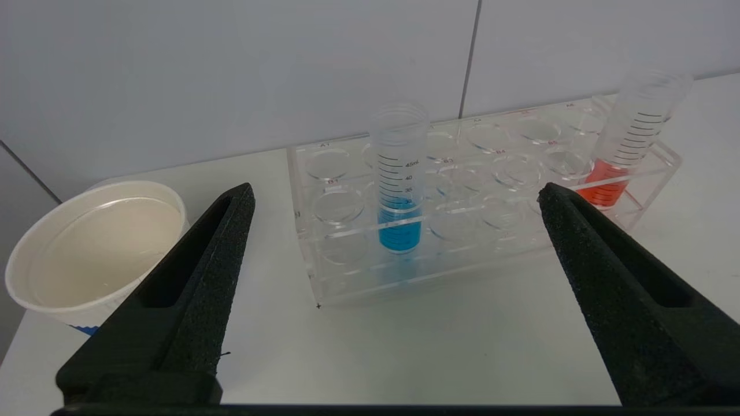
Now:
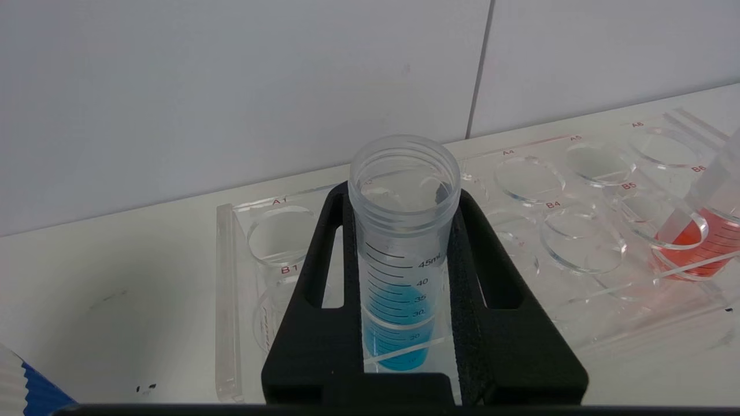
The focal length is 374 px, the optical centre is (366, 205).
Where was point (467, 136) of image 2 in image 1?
[460, 116]
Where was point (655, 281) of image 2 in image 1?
hidden
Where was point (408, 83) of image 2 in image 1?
[414, 73]
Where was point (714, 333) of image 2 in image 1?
hidden
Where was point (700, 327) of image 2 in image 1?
hidden
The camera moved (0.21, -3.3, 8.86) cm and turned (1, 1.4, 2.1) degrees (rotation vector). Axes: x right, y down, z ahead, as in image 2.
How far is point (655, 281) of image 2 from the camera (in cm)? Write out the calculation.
Match in image 1: hidden, so can't triangulate
Depth by eye: about 21.8 cm
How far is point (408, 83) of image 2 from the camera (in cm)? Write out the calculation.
Match in image 1: (414, 73)
Lens distortion: small
Corrected for the turn = (414, 73) rotated by (-1, -1.4, -2.1) degrees = (400, 79)
Parallax in x = 400 - 408 = -8 px, too small to triangulate
Depth by eye: about 25.5 cm
